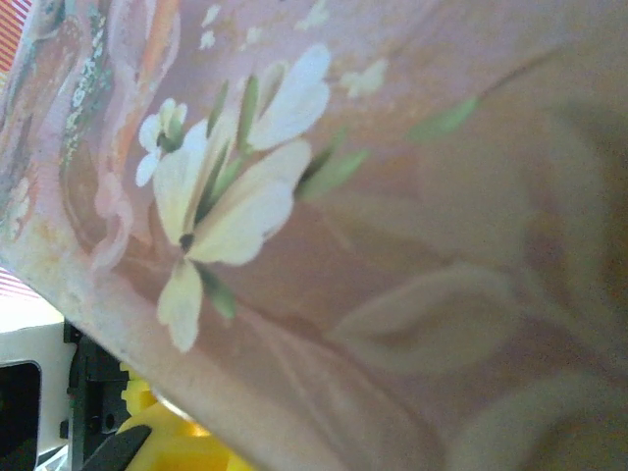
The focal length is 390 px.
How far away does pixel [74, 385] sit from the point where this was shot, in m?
0.157 m.

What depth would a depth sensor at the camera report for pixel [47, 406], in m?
0.147 m.

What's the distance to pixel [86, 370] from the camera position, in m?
0.156 m.

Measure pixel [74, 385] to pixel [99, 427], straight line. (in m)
0.020 m.

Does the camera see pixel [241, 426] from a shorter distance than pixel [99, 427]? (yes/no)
Yes.

